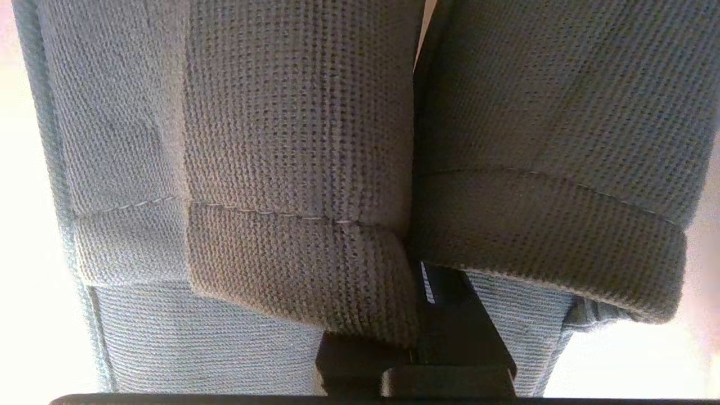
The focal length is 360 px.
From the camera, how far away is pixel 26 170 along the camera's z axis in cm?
20.1

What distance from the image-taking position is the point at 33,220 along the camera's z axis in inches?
7.92
